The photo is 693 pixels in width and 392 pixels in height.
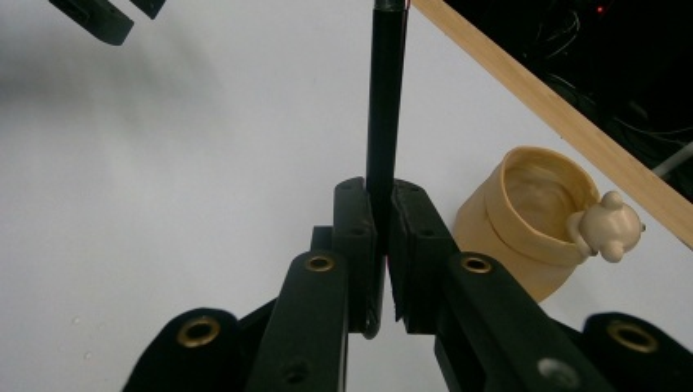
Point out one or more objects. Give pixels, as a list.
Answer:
- thin black pen (384,123)

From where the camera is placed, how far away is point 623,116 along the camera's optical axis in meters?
1.651

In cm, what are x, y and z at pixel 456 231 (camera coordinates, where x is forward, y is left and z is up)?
(25.4, -7.9, -2.5)

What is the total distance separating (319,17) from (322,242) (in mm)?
414

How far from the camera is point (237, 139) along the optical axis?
29.7cm

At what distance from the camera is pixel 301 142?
1.006 ft

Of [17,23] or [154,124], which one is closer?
[154,124]

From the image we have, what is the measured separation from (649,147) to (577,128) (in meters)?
1.540

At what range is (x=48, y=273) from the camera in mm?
211

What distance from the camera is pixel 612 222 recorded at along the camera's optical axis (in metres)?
0.174

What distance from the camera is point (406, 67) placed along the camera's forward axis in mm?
400

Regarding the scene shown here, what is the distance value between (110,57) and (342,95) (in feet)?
0.717

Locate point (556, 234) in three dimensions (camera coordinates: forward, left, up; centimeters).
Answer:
(23.4, -14.0, -2.6)

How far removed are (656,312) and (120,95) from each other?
461mm

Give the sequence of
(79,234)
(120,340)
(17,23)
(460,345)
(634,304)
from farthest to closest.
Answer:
(17,23) > (634,304) > (79,234) > (120,340) > (460,345)

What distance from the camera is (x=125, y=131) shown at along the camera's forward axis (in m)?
0.282

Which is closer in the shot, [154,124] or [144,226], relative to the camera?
[144,226]

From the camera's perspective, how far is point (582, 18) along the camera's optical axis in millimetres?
1521
